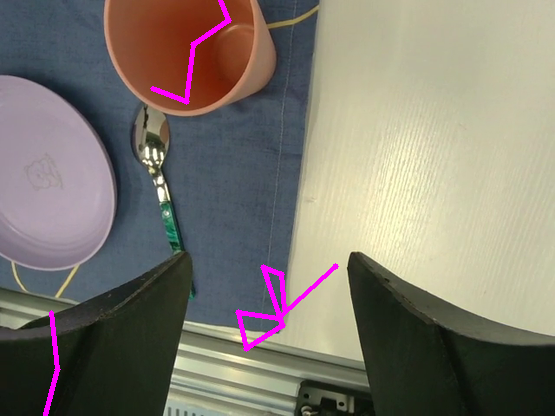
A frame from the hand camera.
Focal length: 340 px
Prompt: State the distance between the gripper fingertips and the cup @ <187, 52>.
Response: 19.2 cm

